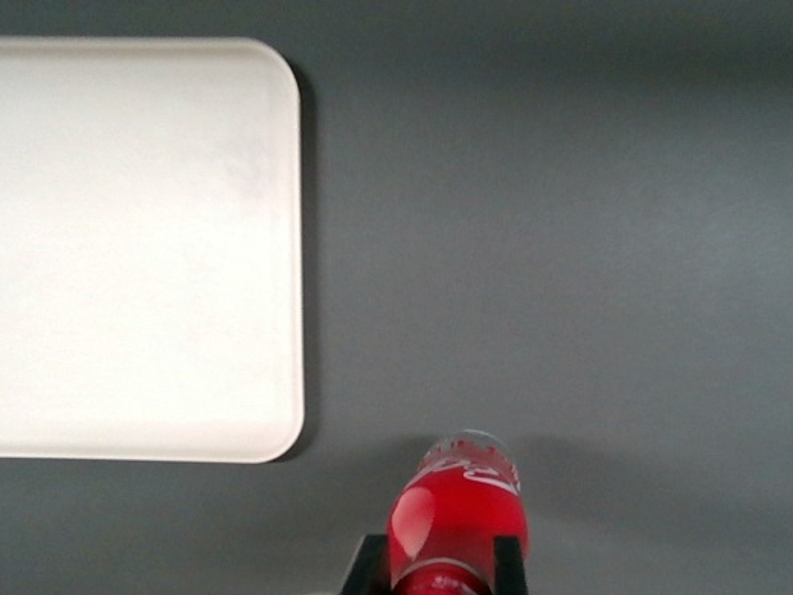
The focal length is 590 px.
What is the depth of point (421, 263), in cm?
38.0
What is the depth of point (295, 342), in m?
0.386
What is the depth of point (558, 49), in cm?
36.5
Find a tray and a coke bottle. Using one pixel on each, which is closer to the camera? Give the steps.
Tray: at (125, 244), depth ~ 38.3 cm
Coke bottle: at (452, 577), depth ~ 14.4 cm
Depths: 14.4 < 38.3
Closer to the camera: coke bottle
